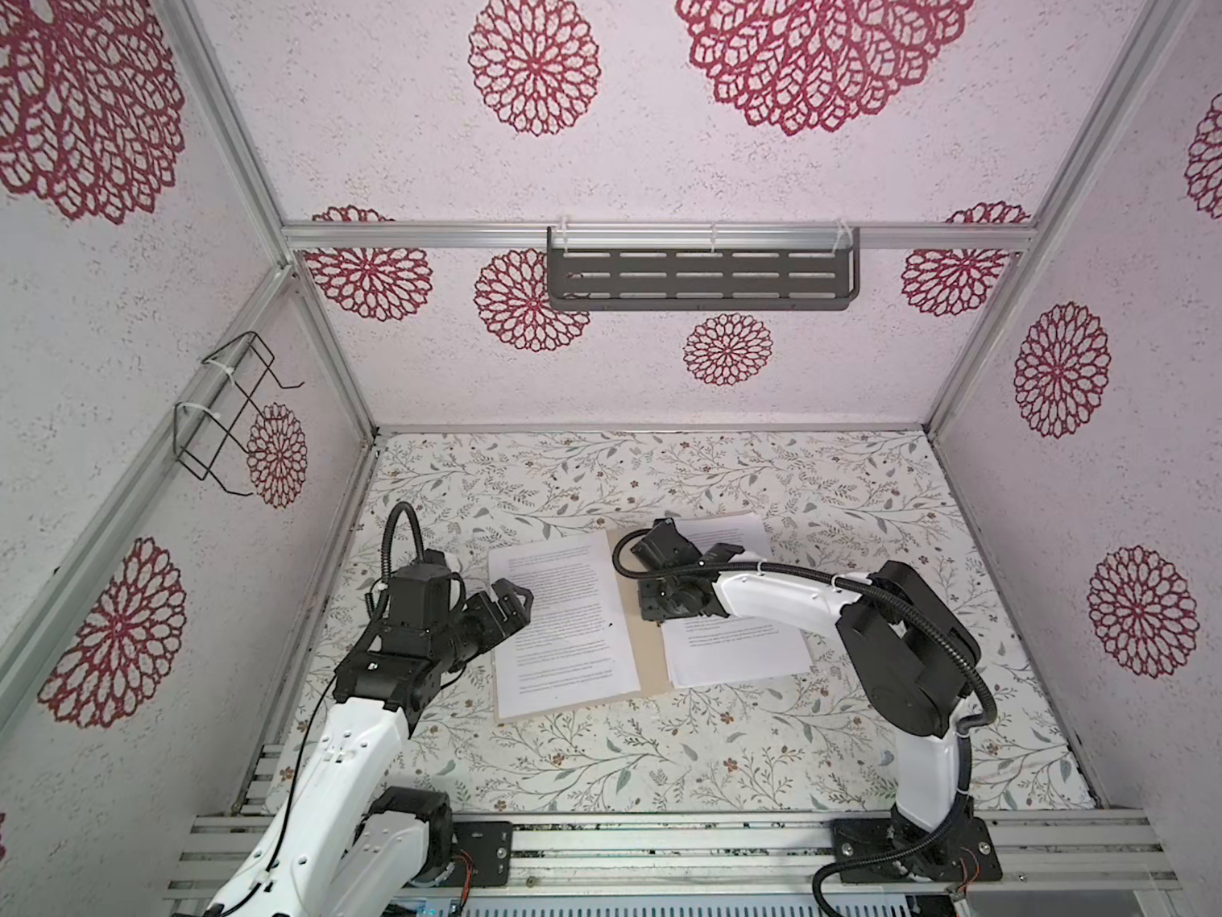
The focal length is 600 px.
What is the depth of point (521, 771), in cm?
82.0
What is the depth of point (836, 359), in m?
1.16
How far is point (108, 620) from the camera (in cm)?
65.4
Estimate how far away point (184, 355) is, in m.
0.76
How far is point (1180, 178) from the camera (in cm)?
72.6
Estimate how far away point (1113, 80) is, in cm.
78.7
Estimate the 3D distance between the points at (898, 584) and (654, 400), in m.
0.77
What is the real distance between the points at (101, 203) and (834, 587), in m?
0.86
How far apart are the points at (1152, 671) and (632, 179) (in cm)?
97.7
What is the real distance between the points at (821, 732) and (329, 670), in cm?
73.7
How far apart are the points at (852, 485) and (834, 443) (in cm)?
10.7
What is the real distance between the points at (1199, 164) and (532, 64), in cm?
82.0
